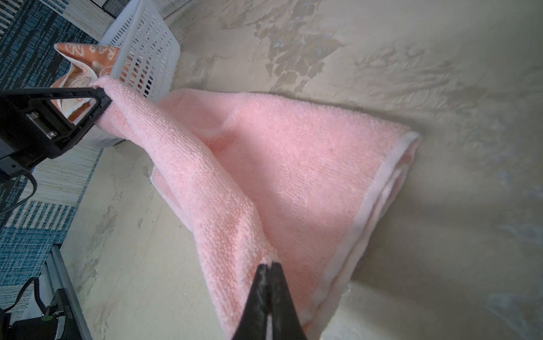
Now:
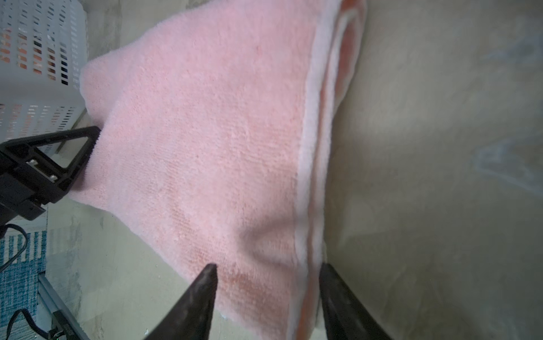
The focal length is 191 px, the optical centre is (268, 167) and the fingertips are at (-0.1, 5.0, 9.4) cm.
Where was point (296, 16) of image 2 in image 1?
[368, 150]
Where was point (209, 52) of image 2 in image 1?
[290, 133]
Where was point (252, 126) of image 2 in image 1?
[310, 202]
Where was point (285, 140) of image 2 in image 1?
[335, 224]
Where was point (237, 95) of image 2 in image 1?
[304, 174]
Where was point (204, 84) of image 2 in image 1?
[277, 150]
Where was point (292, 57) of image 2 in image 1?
[359, 173]
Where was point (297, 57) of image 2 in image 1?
[363, 175]
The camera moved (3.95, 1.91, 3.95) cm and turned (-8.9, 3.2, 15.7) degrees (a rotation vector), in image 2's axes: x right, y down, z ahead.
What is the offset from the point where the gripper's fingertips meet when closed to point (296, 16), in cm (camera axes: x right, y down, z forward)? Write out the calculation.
Match in image 1: (368, 150)
Lens distortion: small, but non-square pixels can throw off triangulation
Estimated depth ≈ 8.7 cm
Right of the camera ≈ 1.3 cm
Down from the camera ≈ -6.4 cm
From the fingertips = (right, down, depth) - fingertips = (1.3, -6.4, 8.7) - (-0.1, 5.0, 9.4) = (1.4, -11.4, -0.7) cm
Between the fingers? no
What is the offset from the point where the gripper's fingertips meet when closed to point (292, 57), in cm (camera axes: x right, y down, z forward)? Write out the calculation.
Match in image 1: (359, 173)
Lens distortion: small, but non-square pixels can throw off triangulation
Estimated depth ≈ 8.9 cm
Right of the camera ≈ 1.1 cm
Down from the camera ≈ -4.8 cm
From the fingertips = (right, down, depth) - fingertips = (1.1, -4.8, 8.9) - (-0.1, 5.0, 9.4) = (1.2, -9.8, -0.5) cm
Between the fingers? no
